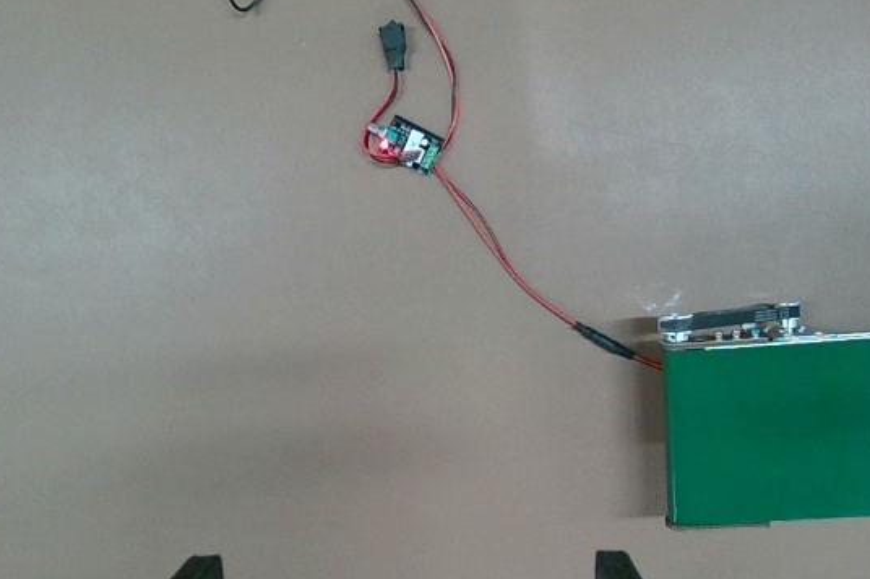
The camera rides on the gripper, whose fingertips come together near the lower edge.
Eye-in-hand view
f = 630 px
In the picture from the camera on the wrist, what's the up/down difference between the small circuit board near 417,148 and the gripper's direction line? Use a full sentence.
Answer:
In the wrist camera image, the vertical offset of the small circuit board near 417,148 from the gripper's pointing line is 186 millimeters up.
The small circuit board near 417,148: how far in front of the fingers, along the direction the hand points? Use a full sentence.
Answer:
Counting only the direction the gripper points, the small circuit board near 417,148 is ahead of the jaw tips by 402 millimeters.
